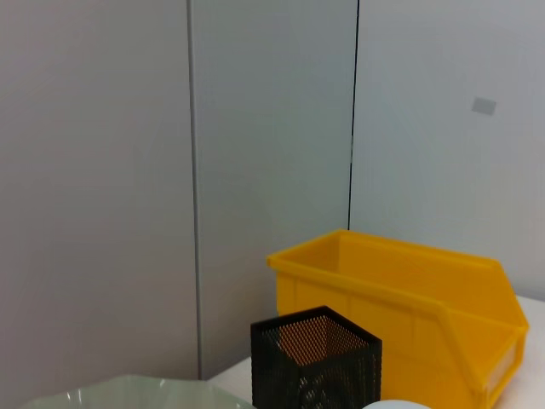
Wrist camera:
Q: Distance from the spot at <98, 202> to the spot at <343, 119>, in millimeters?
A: They're about 486 millimeters apart.
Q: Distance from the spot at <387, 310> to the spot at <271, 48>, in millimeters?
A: They're about 339 millimeters apart.
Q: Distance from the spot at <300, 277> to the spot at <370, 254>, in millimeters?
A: They're about 126 millimeters apart.
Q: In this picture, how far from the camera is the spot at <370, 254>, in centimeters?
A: Depth: 59.4 centimeters.
